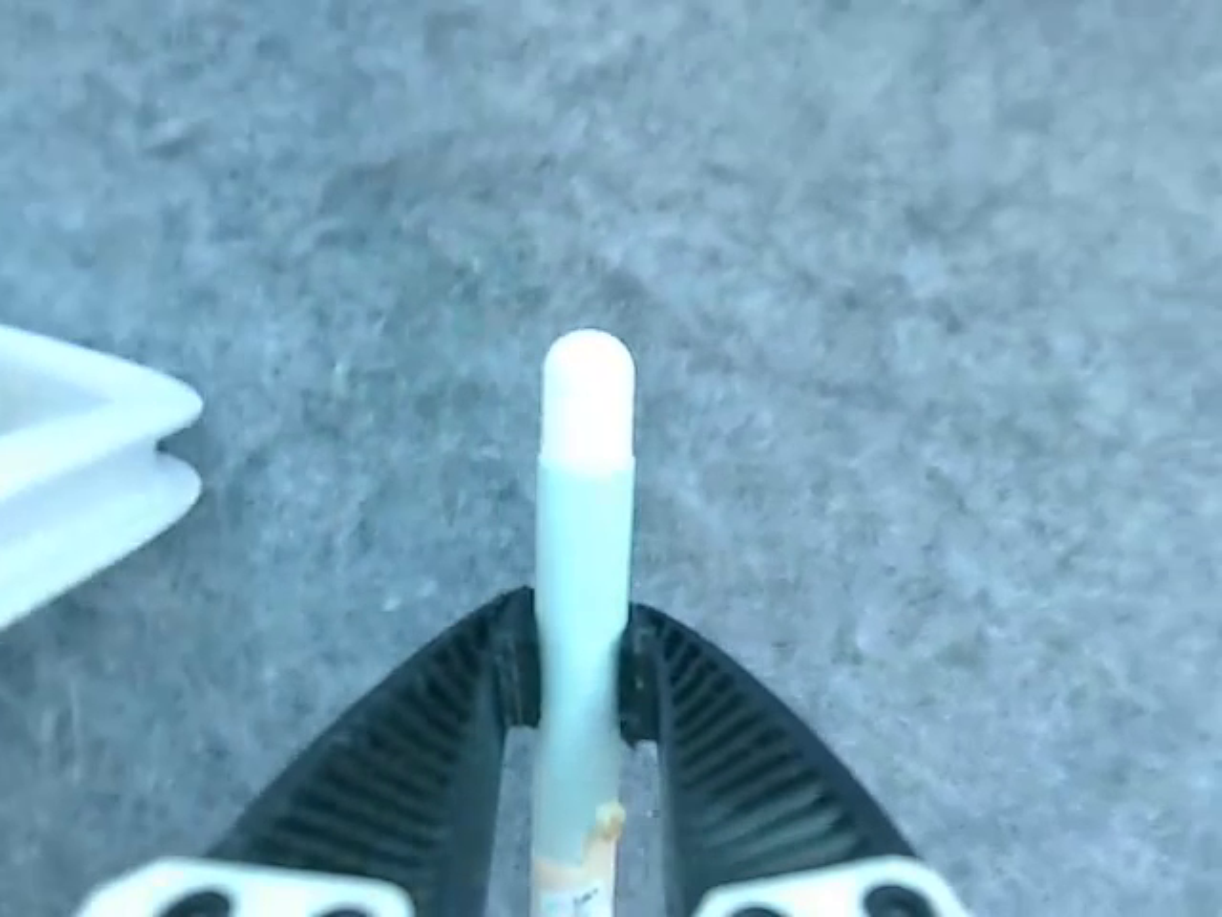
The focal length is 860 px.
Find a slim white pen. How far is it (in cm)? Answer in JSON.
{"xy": [587, 467], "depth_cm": 10.5}
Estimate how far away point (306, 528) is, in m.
0.153
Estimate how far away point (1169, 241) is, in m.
0.138
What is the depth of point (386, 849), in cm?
8.1
